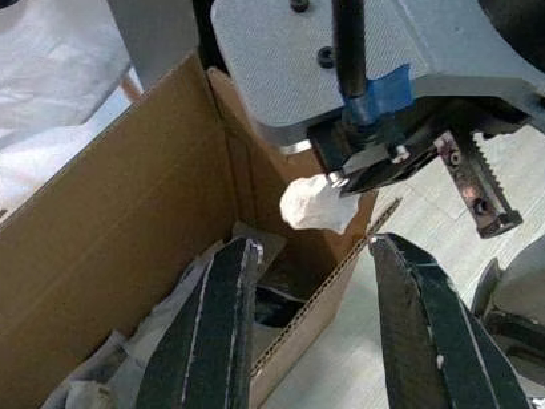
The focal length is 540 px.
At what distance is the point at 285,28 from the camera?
14.5cm

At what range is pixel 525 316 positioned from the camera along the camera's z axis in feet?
1.193

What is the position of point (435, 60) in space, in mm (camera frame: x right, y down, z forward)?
(43, -38, 143)

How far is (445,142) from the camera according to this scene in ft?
0.622

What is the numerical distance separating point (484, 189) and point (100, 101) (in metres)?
0.572

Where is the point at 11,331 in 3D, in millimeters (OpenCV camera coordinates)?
(-208, 101, 437)

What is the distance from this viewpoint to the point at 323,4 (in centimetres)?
14.8

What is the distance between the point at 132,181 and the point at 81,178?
0.173 feet

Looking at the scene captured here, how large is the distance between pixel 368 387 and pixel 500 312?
0.369 meters

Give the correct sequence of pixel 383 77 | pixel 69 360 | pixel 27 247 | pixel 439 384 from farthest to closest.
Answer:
pixel 69 360
pixel 27 247
pixel 383 77
pixel 439 384

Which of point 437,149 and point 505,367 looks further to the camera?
point 437,149

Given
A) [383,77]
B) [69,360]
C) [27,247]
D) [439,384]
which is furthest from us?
[69,360]

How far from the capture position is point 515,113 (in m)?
0.184

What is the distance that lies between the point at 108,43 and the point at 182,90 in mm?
226

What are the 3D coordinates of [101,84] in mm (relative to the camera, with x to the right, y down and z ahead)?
(-202, -142, 646)

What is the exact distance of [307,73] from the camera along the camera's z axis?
0.140 m

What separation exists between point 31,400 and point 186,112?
1.076 feet

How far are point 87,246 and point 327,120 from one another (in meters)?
0.361

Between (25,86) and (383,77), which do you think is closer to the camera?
(383,77)

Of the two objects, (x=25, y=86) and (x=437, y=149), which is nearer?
(x=437, y=149)

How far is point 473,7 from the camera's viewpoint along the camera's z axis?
164 mm

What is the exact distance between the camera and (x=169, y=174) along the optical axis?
1.593 feet

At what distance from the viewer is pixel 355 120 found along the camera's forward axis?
13.0 cm
